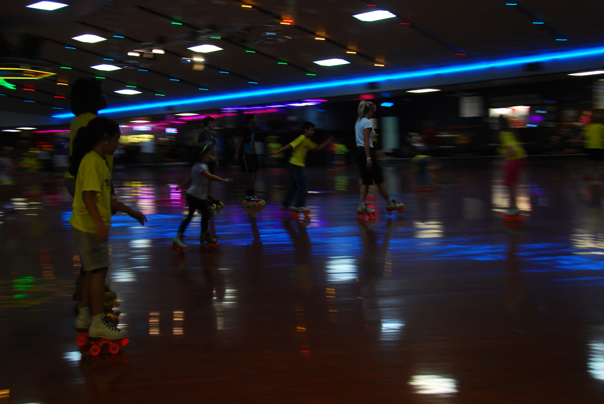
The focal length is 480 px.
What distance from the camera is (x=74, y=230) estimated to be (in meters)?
2.50

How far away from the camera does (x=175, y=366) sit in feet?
7.28

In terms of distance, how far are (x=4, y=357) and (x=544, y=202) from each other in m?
6.87

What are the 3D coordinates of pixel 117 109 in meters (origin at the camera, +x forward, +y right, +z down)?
(30.81, -11.83, -5.94)

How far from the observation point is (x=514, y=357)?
7.18ft

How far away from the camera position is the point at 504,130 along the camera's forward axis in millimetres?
5746

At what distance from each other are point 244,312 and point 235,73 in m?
19.3

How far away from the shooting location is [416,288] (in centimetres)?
324

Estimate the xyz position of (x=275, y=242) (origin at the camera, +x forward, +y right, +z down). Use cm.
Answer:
(499, -27, 42)

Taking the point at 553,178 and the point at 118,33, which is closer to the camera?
the point at 553,178

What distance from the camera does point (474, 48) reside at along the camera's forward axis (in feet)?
53.9

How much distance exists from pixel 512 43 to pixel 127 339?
16383 mm

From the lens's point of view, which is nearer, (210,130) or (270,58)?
(210,130)

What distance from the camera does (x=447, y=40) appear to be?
1560 cm

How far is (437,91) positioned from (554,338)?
67.9ft

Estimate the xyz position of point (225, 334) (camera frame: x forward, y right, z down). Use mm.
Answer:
(2562, -407, 708)

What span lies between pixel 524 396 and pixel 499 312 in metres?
0.92

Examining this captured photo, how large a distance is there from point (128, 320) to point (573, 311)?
2.56 m

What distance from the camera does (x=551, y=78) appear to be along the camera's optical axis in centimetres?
1906

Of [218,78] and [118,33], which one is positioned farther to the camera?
[218,78]

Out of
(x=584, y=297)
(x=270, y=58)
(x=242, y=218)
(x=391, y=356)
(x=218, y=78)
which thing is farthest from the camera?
(x=218, y=78)

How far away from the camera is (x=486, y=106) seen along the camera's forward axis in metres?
21.5

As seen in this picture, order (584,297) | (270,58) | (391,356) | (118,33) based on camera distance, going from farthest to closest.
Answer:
1. (270,58)
2. (118,33)
3. (584,297)
4. (391,356)
